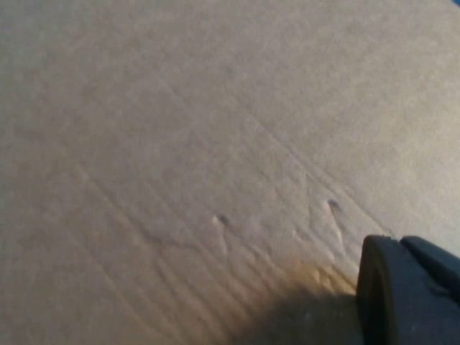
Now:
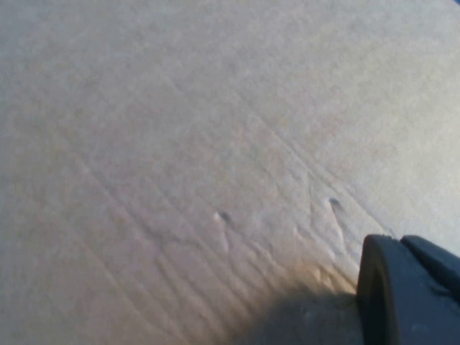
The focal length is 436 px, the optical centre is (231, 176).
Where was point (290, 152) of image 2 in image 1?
[287, 155]
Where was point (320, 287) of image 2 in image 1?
[320, 288]
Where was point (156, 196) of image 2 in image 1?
[154, 201]
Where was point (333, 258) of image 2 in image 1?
[333, 259]
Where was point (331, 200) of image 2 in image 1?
[330, 201]
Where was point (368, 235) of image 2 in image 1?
[367, 236]
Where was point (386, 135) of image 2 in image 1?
[384, 136]
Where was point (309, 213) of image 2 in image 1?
[307, 215]
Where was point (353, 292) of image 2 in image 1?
[353, 293]
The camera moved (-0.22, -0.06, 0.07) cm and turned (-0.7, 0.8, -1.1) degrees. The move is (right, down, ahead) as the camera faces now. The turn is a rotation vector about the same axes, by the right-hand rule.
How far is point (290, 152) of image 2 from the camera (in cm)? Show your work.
Match in image 1: (287, 155)
Lens distortion: small
With the camera's turn undone = (287, 155) rotated by (0.7, -0.8, 1.1) degrees = (281, 151)
Parallax in x = 281 - 290 = -9 px, too small to triangulate
Depth by eye ≈ 12.8 cm
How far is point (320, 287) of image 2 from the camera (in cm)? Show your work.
Match in image 1: (320, 288)
Lens distortion: small
With the camera's turn undone = (320, 288) rotated by (0.7, -0.8, 1.1) degrees = (311, 284)
Parallax in x = 311 - 320 = -9 px, too small to triangulate
Depth by eye ≈ 10.7 cm
